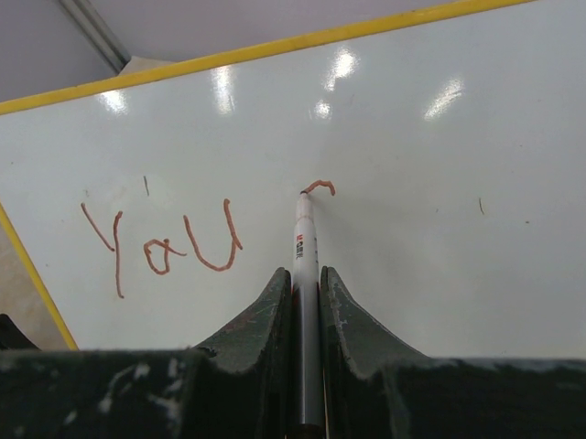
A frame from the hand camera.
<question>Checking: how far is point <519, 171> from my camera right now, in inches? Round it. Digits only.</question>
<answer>7</answer>
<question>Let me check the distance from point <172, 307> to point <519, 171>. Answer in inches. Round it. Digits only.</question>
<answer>8</answer>
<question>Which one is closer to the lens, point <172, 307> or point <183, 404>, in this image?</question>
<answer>point <183, 404></answer>
